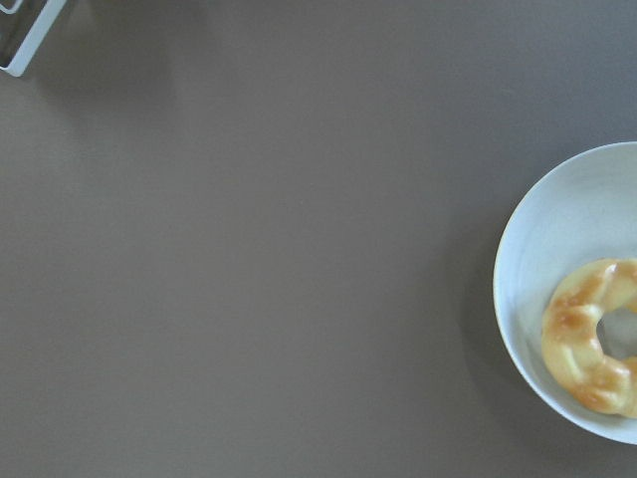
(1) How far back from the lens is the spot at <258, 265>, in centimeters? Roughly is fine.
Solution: 35 cm
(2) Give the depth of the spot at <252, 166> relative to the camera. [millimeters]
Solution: 362 mm
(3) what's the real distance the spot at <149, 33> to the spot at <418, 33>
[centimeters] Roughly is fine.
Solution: 22 cm
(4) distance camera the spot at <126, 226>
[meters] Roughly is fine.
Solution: 0.36 m
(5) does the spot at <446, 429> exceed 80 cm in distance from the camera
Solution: no
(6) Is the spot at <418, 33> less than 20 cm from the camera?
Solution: no
